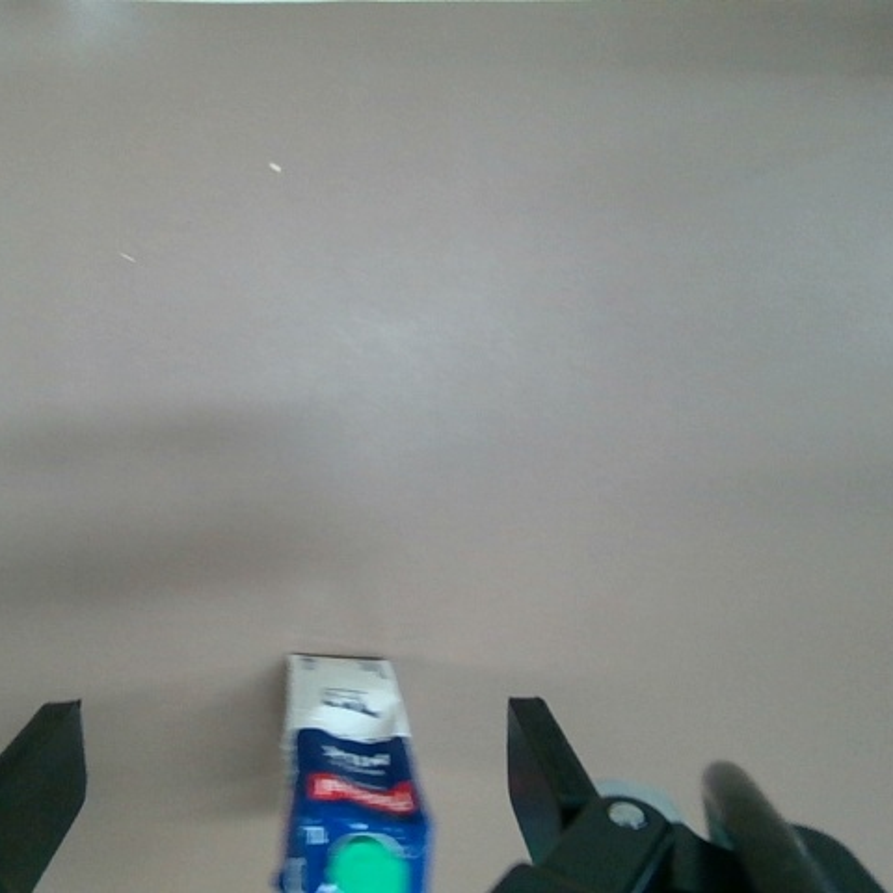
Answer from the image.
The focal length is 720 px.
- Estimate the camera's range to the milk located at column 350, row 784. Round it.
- roughly 39 cm
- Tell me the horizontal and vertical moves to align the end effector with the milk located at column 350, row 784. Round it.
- right by 2 cm and down by 15 cm
